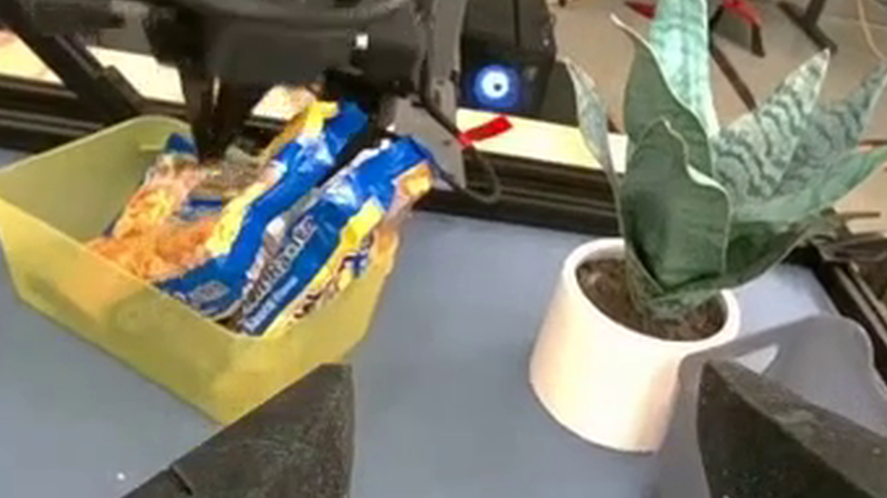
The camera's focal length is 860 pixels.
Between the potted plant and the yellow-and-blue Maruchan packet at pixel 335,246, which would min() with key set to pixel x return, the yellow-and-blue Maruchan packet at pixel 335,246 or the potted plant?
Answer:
The yellow-and-blue Maruchan packet.
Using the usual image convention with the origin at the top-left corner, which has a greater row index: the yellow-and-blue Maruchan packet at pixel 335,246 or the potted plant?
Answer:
The yellow-and-blue Maruchan packet.
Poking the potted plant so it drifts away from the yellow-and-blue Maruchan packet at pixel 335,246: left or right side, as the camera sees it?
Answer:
Left.
